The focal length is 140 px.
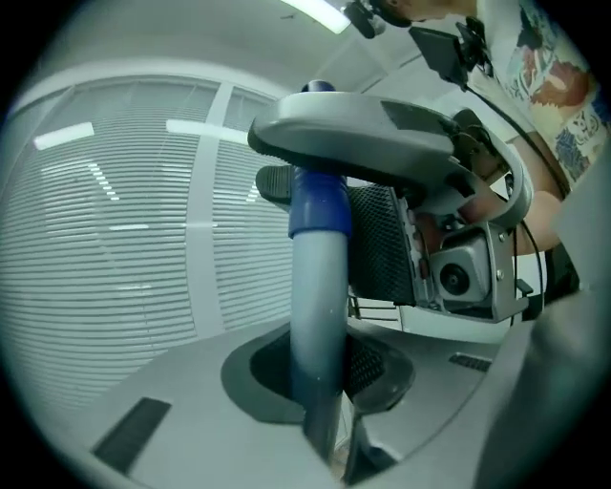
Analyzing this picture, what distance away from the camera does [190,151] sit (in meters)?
0.453

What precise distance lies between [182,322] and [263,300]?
0.290 m

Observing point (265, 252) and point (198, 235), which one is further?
point (265, 252)

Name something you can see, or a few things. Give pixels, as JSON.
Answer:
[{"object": "grey pole", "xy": [315, 314]}, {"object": "blue collar", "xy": [321, 205]}]

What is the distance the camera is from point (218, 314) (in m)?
0.405

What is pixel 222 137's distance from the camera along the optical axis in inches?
21.90

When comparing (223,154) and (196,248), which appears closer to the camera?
(196,248)

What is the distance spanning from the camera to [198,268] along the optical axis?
40.4 centimetres

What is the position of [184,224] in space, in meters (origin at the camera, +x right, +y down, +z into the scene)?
(-0.424, -0.068, 0.407)

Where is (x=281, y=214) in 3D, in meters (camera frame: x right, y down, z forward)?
(-0.125, -0.142, 0.661)

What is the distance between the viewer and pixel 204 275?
41.2cm

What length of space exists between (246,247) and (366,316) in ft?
8.096

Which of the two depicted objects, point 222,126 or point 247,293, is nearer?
point 247,293

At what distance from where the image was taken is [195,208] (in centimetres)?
43.6

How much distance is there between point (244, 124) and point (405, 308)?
1.963 metres

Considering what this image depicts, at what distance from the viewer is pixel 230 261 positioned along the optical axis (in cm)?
47.9

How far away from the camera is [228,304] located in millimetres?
437

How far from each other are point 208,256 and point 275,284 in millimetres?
270
